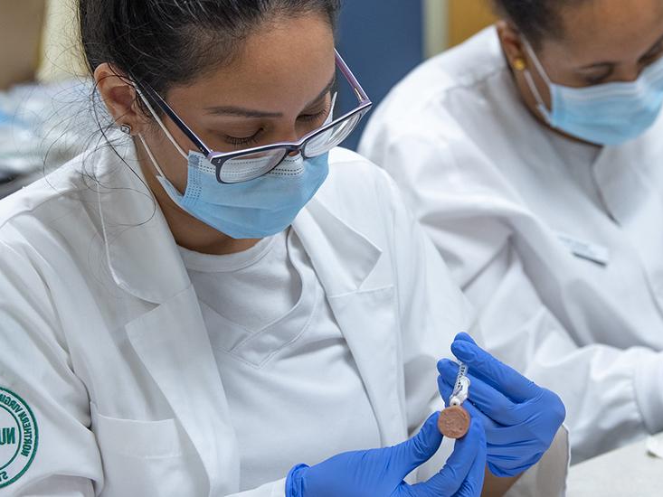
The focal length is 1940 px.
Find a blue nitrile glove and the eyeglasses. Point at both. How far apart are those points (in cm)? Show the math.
Blue nitrile glove: pixel (505, 407), depth ≈ 141.8 cm
Eyeglasses: pixel (275, 150), depth ≈ 140.7 cm
Difference across the image ≈ 25.1 cm
Depth difference = 141.8 − 140.7 = 1.1 cm
Straight-line distance = √(difference across the image² + depth difference²) = √(25.1² + 1.1²) = 25.1 cm
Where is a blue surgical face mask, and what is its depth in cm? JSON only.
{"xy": [246, 197], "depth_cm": 143.0}
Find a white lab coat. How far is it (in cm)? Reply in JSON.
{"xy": [603, 231], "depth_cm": 185.7}
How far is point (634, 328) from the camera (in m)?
1.82
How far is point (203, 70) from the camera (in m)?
1.39
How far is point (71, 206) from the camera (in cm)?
144.1
